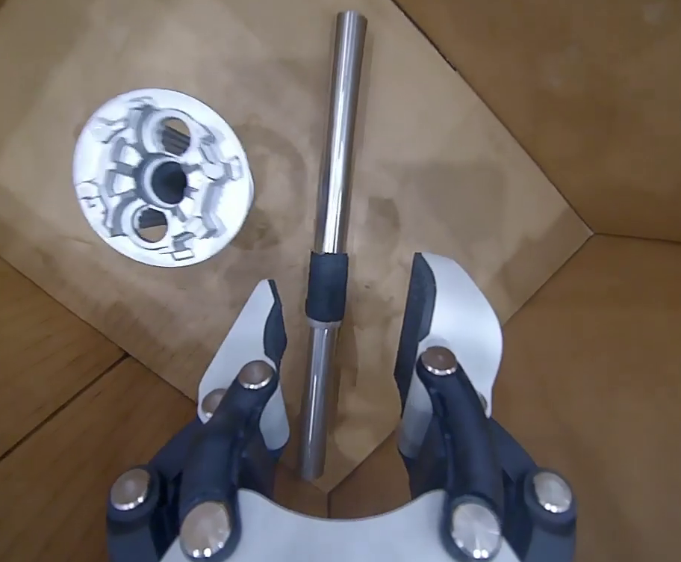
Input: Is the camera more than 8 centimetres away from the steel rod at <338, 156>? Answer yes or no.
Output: Yes
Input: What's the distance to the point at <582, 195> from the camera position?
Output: 17.6 centimetres or so.
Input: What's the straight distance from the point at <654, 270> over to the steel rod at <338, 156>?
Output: roughly 15.3 centimetres
